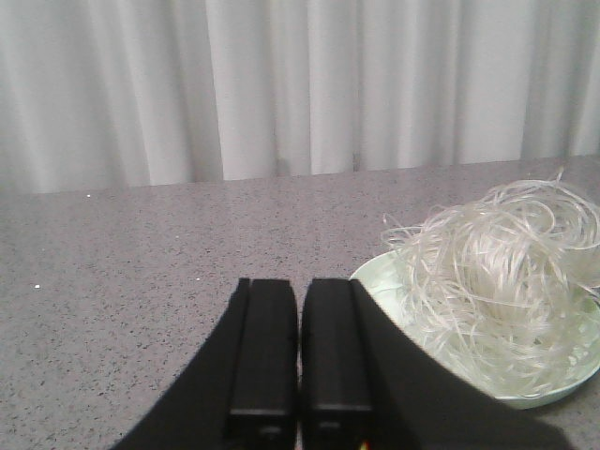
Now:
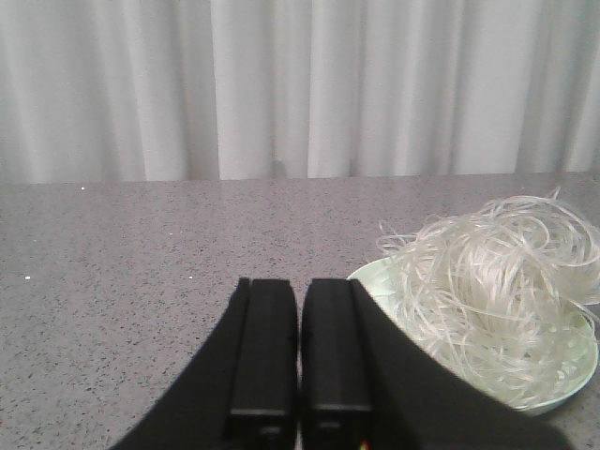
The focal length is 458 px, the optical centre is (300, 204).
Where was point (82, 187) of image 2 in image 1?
[88, 195]
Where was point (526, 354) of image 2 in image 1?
[536, 341]
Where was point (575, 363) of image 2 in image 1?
[587, 348]
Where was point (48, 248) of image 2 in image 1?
[56, 257]
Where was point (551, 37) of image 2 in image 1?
[551, 21]
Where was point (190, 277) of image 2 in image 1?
[198, 279]
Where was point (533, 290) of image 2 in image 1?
[541, 275]
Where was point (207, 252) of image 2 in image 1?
[214, 253]
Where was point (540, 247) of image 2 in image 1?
[546, 232]
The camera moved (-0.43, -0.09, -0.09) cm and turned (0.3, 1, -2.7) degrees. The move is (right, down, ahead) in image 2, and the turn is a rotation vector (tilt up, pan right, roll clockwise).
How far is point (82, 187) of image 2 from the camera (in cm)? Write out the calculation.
Same point in image 1: (88, 195)
Lens distortion: small
Without the rotation = (88, 195) rotated by (-0.3, -1, 2.7) degrees = (79, 187)
Parallax in x = 79 - 82 = -3 px, too small to triangulate
Estimated depth ≈ 67.9 cm
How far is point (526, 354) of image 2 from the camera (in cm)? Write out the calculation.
Same point in image 1: (536, 341)
Lens distortion: small
Without the rotation = (536, 341) rotated by (-0.3, -1, 2.7) degrees = (520, 353)
Parallax in x = 520 - 526 = -6 px, too small to triangulate
Estimated depth ≈ 28.2 cm
